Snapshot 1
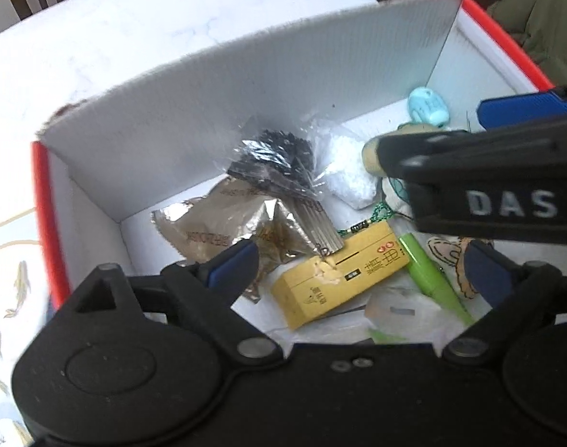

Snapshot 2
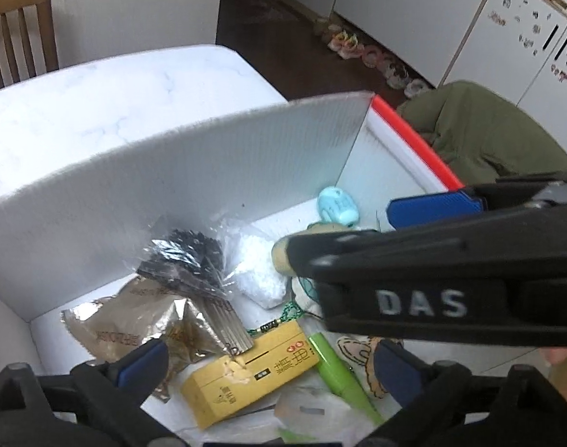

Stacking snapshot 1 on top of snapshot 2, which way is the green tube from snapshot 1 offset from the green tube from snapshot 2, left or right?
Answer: right
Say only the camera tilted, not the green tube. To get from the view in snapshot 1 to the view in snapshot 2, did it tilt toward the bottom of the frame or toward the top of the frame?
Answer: toward the top of the frame
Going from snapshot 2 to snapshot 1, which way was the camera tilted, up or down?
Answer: down
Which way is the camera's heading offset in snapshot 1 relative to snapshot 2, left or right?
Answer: left
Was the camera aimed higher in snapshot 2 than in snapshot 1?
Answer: yes
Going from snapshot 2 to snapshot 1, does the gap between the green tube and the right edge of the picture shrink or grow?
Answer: shrink
